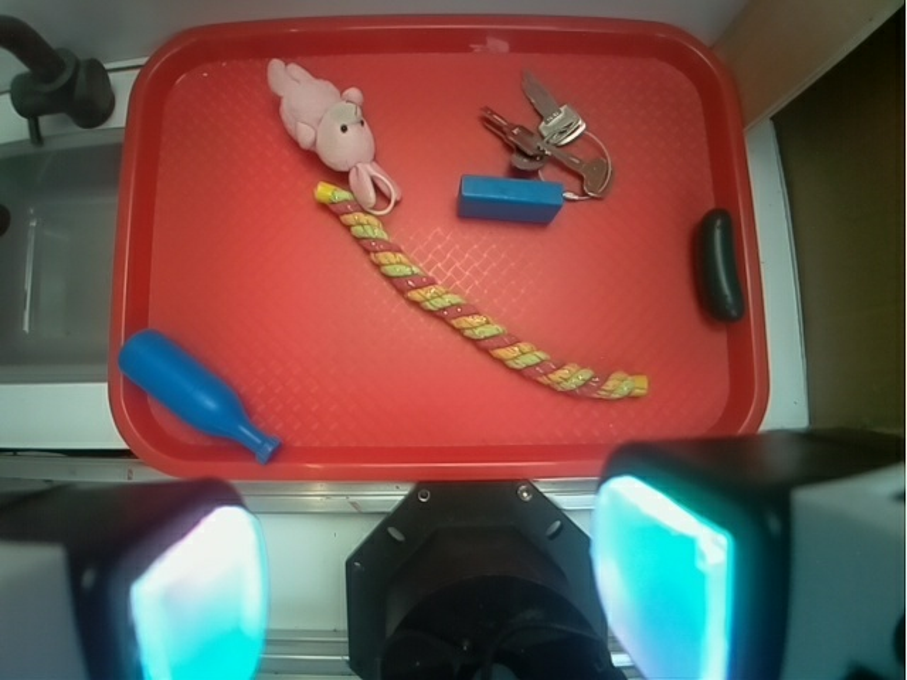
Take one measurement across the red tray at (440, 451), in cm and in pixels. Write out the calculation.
Actual span ~ 41.6 cm
Edge pixels: (116, 249), (756, 249)
Apparent span = 756 - 116 = 640 px
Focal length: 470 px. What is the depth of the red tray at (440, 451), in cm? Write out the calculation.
Distance = focal length * actual span / apparent span = 470 * 41.6 / 640 = 30.6 cm
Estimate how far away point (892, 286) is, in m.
0.241
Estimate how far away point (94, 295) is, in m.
0.307
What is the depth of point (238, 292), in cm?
30.1
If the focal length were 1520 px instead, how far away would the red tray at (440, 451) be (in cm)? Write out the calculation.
Distance = focal length * actual span / apparent span = 1520 * 41.6 / 640 = 98.8 cm
